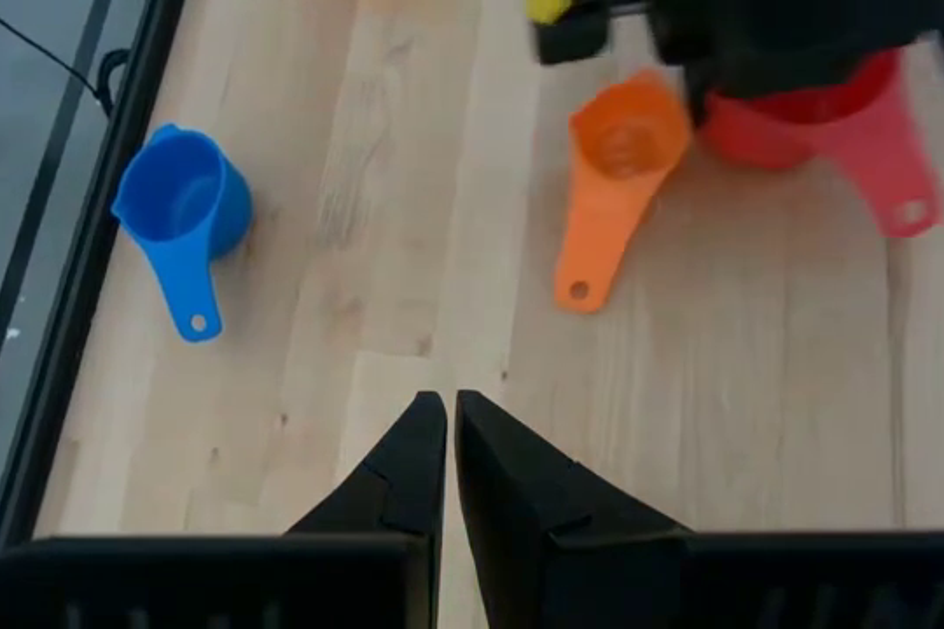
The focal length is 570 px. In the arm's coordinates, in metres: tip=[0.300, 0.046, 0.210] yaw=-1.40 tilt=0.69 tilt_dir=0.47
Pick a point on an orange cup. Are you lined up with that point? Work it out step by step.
Orange cup: pixel (628, 140)
Going straight down, the gripper lands at: (520, 472)
Offset right in the picture ≈ 0.069 m
Offset up in the picture ≈ 0.163 m
Picture right, in the arm's axes = (cos(yaw), sin(yaw)) = (cos(-1.40), sin(-1.40)) = (0.170, -0.985)
Picture up, in the arm's axes = (-sin(yaw), cos(yaw)) = (0.985, 0.170)
Move = offset right · picture right + offset up · picture up = 0.069 · (0.170, -0.985) + 0.163 · (0.985, 0.170) = (0.172, -0.040) m
Goal = tip + move = (0.300, 0.046) + (0.172, -0.040) = (0.472, 0.006) m
Length of the move = √(0.172² + (-0.040)²) = 0.177 m
Lined up (within 0.02 m)? 0.177 ≥ 0.02, so no
